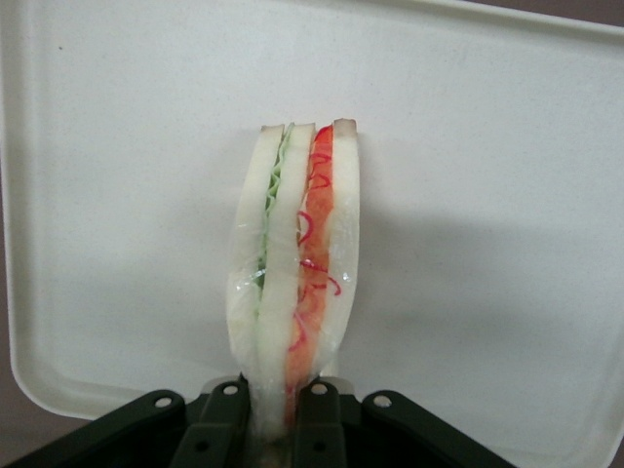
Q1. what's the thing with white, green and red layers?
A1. a wrapped sandwich

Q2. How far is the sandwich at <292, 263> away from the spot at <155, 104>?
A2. My estimate is 13.1 cm.

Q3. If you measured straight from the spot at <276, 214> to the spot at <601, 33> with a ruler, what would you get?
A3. Approximately 18.4 cm.

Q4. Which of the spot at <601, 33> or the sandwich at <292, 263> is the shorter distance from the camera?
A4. The sandwich at <292, 263> is nearer the lens.

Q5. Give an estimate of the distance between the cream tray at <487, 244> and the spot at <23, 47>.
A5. About 26.8 cm apart.

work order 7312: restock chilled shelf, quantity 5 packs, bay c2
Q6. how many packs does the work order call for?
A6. 5 packs

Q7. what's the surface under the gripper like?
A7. it's a plain, pale tray with rounded corners and a raised rim.

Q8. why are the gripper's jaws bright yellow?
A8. they aren't, they're black

